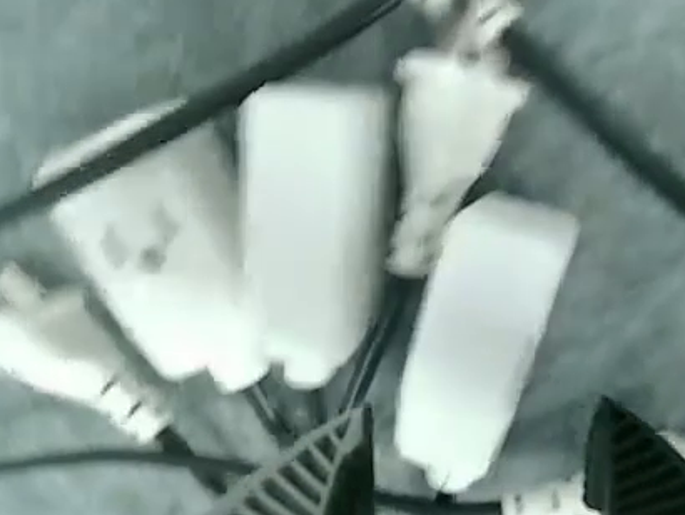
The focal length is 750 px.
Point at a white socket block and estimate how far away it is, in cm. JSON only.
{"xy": [311, 137], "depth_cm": 13.0}
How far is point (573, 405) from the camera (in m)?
0.164
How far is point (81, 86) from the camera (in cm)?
16.7
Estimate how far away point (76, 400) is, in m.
0.188
